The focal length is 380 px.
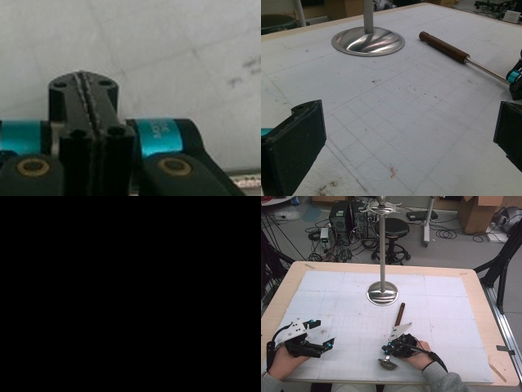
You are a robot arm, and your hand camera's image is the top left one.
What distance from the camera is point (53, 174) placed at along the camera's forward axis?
2.47 inches

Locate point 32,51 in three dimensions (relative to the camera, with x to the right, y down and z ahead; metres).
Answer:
(-0.032, -0.015, 0.120)

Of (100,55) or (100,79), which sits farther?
(100,55)

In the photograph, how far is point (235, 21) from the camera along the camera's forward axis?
0.432 ft

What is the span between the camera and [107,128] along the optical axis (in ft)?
0.25

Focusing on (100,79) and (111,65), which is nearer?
(100,79)

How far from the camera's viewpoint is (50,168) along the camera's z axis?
64mm

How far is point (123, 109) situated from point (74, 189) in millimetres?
44

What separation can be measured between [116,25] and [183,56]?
2.3 centimetres

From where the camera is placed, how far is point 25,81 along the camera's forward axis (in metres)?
0.12

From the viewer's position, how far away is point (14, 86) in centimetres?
11.5

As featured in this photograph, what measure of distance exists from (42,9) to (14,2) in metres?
0.01

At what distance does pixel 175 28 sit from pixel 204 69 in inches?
0.64

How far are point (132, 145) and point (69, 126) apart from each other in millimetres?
13

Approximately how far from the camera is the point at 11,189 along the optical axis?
58 millimetres

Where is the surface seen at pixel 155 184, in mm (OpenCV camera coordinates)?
(4, 14, 65)

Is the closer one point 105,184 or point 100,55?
point 105,184

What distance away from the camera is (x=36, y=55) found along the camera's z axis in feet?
0.39

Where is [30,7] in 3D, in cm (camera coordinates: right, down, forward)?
(-3.4, -3.1, 12.7)

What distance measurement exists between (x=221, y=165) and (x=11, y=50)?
0.234 ft

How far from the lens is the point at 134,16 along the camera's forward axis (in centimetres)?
12.9
